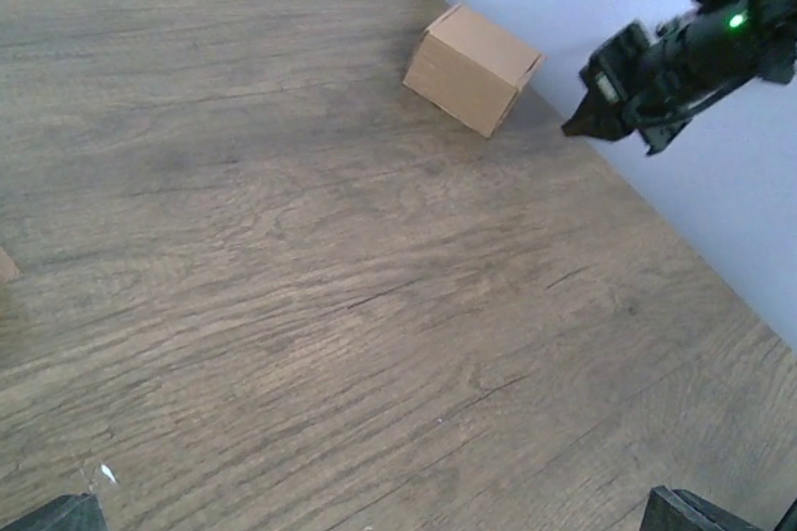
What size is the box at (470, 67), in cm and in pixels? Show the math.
True size ≈ 11.4 cm
Opposite edges: (422, 35), (516, 97)
Size in pixels = √((516 − 422)² + (97 − 35)²) = 113 px
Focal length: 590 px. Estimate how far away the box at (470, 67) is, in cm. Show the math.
Depth = focal length × true size ÷ size in pixels = 590 × 11.4 ÷ 113 = 59.5 cm
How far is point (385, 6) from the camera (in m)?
0.709
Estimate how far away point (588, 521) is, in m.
0.383
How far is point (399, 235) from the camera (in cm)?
48.0
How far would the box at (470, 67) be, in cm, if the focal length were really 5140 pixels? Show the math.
Depth = focal length × true size ÷ size in pixels = 5140 × 11.4 ÷ 113 = 518.5 cm
